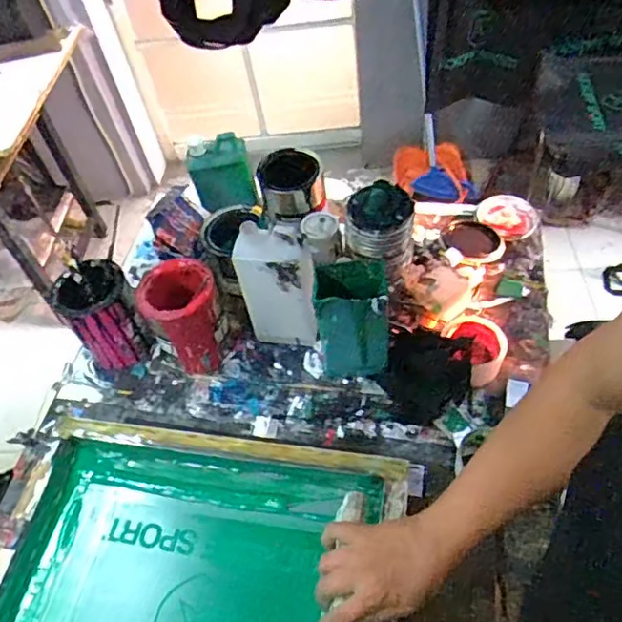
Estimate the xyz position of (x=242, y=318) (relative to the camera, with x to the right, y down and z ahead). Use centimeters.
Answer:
(-10.8, 1.1, 90.7)

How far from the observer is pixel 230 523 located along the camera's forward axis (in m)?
0.76

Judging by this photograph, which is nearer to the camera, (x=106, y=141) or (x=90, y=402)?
(x=90, y=402)

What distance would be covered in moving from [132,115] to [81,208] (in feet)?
1.49

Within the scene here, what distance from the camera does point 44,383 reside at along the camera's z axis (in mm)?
2232

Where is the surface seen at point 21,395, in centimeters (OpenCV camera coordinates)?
(-110.6, 32.3, 219.2)

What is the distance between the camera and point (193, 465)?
0.81m

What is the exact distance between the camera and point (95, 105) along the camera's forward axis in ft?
7.51

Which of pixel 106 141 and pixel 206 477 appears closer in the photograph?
pixel 206 477

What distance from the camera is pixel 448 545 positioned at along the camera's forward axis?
0.56 m

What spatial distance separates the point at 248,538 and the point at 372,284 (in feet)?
1.20

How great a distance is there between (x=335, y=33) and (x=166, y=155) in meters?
0.96

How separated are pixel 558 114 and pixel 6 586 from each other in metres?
2.00

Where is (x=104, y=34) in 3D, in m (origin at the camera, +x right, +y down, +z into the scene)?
(-0.780, -1.043, 2.168)

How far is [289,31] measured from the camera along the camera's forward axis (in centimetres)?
229.3

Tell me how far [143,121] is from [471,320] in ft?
6.88

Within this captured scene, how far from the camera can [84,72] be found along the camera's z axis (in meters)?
2.17

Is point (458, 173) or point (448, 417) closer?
point (448, 417)

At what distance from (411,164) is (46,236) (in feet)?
4.92

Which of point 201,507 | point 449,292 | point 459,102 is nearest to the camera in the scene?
point 201,507

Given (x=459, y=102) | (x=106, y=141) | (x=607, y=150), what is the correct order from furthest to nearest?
(x=106, y=141), (x=607, y=150), (x=459, y=102)

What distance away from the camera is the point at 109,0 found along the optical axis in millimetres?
2131

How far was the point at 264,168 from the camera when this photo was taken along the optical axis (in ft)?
3.04
